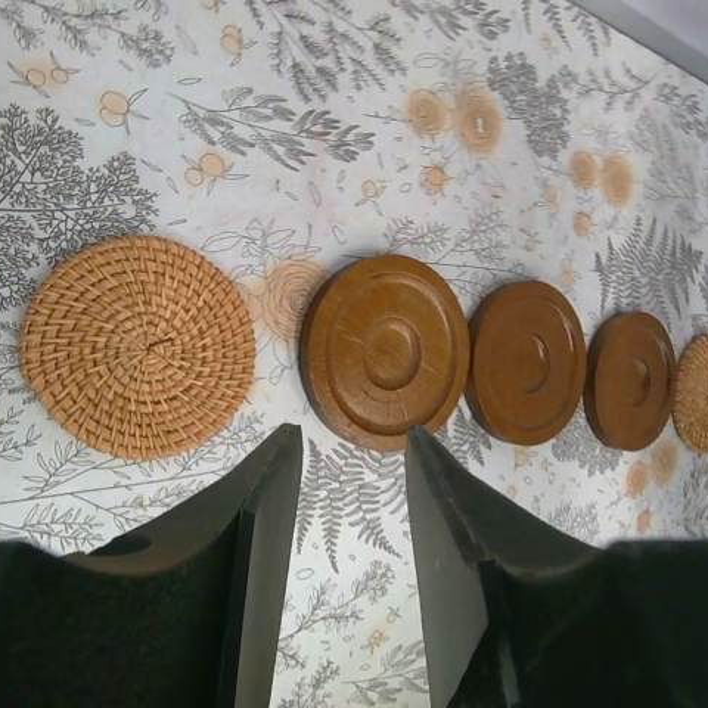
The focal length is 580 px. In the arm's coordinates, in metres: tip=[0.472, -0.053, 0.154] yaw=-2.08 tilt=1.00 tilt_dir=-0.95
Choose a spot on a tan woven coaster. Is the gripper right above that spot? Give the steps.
Tan woven coaster: pixel (140, 350)
Going straight down, the gripper lands at: (190, 399)
Offset right in the picture ≈ -0.021 m
Offset up in the picture ≈ 0.021 m
Picture right, in the arm's axes = (cos(yaw), sin(yaw)) = (cos(-2.08), sin(-2.08)) = (-0.487, -0.873)
Picture up, in the arm's axes = (-sin(yaw), cos(yaw)) = (0.873, -0.487)
Move = offset right × picture right + offset up × picture up = -0.021 × (-0.487, -0.873) + 0.021 × (0.873, -0.487) = (0.029, 0.008) m
Goal = tip + move = (0.472, -0.053) + (0.029, 0.008) = (0.501, -0.045) m
Length of the move = √(0.029² + 0.008²) = 0.030 m
Lined up (within 0.02 m)? 0.030 ≥ 0.02, so no
